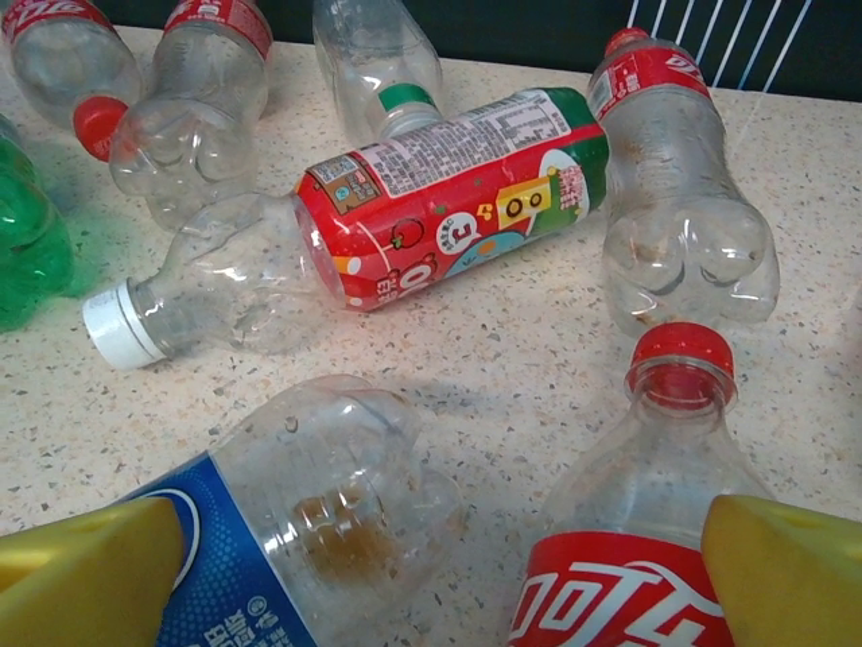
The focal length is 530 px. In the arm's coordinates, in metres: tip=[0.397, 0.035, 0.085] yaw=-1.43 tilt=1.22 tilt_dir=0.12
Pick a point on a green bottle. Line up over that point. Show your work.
Green bottle: pixel (28, 235)
Where the gripper would land: (428, 634)
Offset right in the picture ≈ -0.152 m
Offset up in the picture ≈ 0.123 m
Picture right, in the arm's axes = (cos(yaw), sin(yaw)) = (cos(-1.43), sin(-1.43)) = (0.140, -0.990)
Picture up, in the arm's axes = (-sin(yaw), cos(yaw)) = (0.990, 0.140)
Move = offset right × picture right + offset up × picture up = -0.152 × (0.140, -0.990) + 0.123 × (0.990, 0.140) = (0.100, 0.168) m
Goal = tip + move = (0.397, 0.035) + (0.100, 0.168) = (0.497, 0.203) m
Length of the move = √(0.100² + 0.168²) = 0.196 m
Already lined up (within 0.02 m)? 0.196 ≥ 0.02, so no
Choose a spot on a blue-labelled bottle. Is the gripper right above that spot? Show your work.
Blue-labelled bottle: pixel (290, 531)
Where the gripper would land: (428, 634)
Offset right in the picture ≈ -0.031 m
Offset up in the picture ≈ 0.005 m
Picture right, in the arm's axes = (cos(yaw), sin(yaw)) = (cos(-1.43), sin(-1.43)) = (0.140, -0.990)
Picture up, in the arm's axes = (-sin(yaw), cos(yaw)) = (0.990, 0.140)
Move = offset right × picture right + offset up × picture up = -0.031 × (0.140, -0.990) + 0.005 × (0.990, 0.140) = (0.001, 0.031) m
Goal = tip + move = (0.397, 0.035) + (0.001, 0.031) = (0.398, 0.066) m
Length of the move = √(0.001² + 0.031²) = 0.031 m
Lined up (within 0.02 m)? 0.031 ≥ 0.02, so no
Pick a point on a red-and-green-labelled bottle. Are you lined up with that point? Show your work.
Red-and-green-labelled bottle: pixel (446, 204)
Where the gripper would land: (428, 634)
Offset right in the picture ≈ 0.005 m
Offset up in the picture ≈ 0.129 m
Picture right, in the arm's axes = (cos(yaw), sin(yaw)) = (cos(-1.43), sin(-1.43)) = (0.140, -0.990)
Picture up, in the arm's axes = (-sin(yaw), cos(yaw)) = (0.990, 0.140)
Move = offset right × picture right + offset up × picture up = 0.005 × (0.140, -0.990) + 0.129 × (0.990, 0.140) = (0.128, 0.013) m
Goal = tip + move = (0.397, 0.035) + (0.128, 0.013) = (0.525, 0.048) m
Length of the move = √(0.128² + 0.013²) = 0.129 m
Lined up (within 0.02 m)? 0.129 ≥ 0.02, so no
